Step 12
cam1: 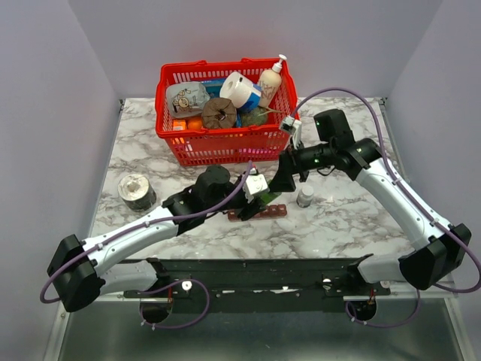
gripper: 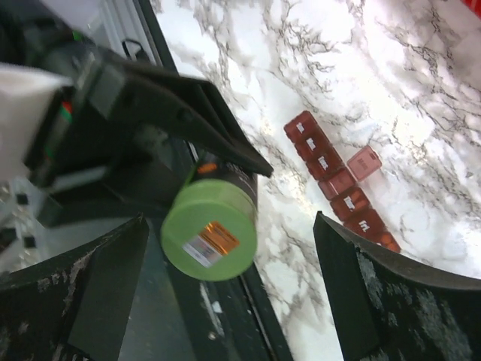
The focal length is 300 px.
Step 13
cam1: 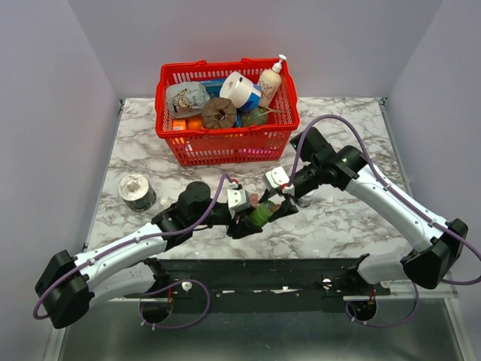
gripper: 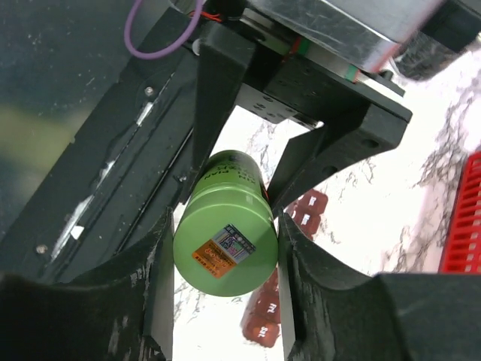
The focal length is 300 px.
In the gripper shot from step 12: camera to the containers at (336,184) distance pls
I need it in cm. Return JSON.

{"result_cm": 34.8}

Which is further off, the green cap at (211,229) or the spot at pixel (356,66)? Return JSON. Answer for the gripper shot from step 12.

{"result": "spot at pixel (356,66)"}

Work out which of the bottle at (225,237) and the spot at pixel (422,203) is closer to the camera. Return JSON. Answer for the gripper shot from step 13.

{"result": "bottle at (225,237)"}

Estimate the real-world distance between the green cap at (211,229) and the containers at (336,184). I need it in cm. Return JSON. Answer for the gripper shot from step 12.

{"result_cm": 24.0}

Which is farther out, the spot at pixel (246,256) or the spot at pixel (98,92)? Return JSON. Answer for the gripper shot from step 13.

{"result": "spot at pixel (98,92)"}

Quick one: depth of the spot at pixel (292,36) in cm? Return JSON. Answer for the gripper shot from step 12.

{"result_cm": 41.6}

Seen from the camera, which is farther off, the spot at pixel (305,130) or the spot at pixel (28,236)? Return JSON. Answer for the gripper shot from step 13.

{"result": "spot at pixel (305,130)"}

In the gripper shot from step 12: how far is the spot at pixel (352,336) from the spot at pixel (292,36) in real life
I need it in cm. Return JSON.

{"result_cm": 41.1}

